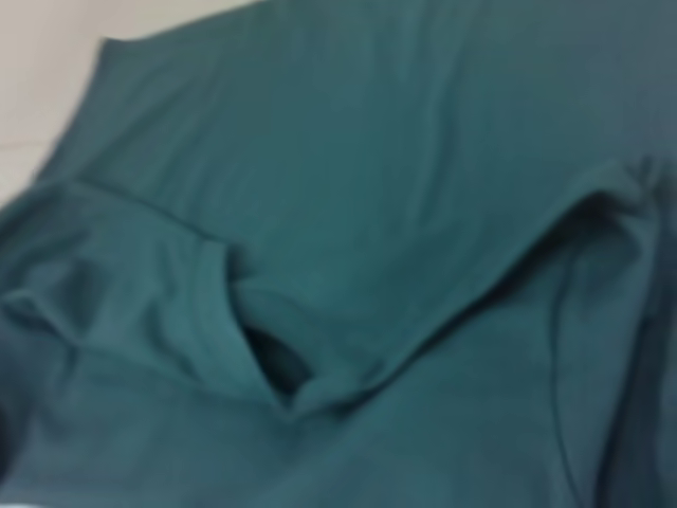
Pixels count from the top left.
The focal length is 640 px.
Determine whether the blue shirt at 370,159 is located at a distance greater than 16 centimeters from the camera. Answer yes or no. Yes
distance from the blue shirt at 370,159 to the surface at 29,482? ~28.0 centimeters
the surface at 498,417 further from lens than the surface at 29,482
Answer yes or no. No
